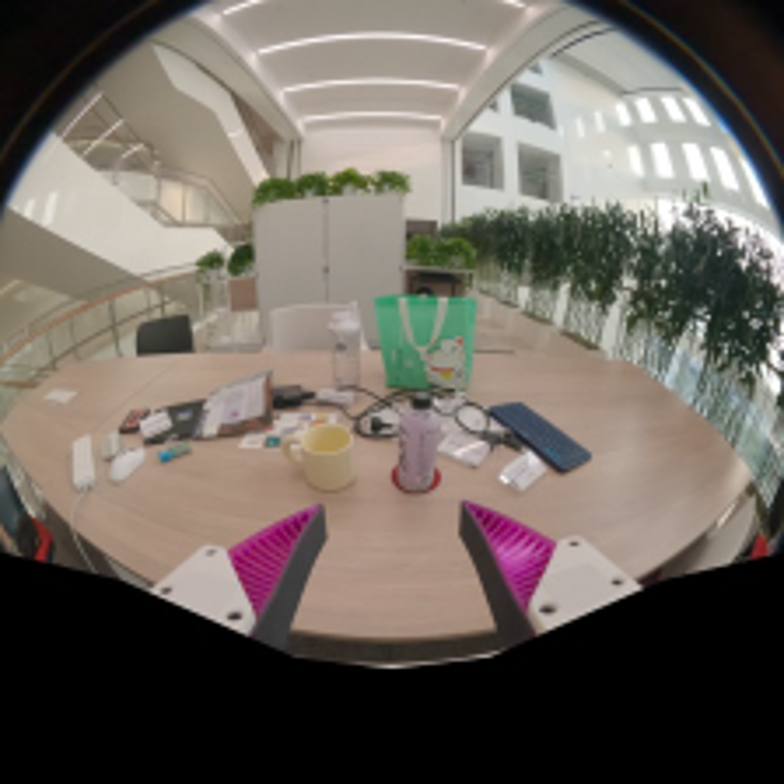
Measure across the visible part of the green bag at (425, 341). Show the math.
Real size ≈ 25.1 cm
Endpoints: (379, 341), (470, 341)
Size in the image = 470 - 379 = 91 px
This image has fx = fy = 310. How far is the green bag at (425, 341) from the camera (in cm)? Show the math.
Distance = focal length · real size / size in the image = 310 · 25.1 / 91 = 85.5 cm
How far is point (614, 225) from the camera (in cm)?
197.0
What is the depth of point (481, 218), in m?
4.520
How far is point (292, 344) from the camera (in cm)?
124.2
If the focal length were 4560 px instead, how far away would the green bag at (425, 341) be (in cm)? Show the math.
Distance = focal length · real size / size in the image = 4560 · 25.1 / 91 = 1257.8 cm
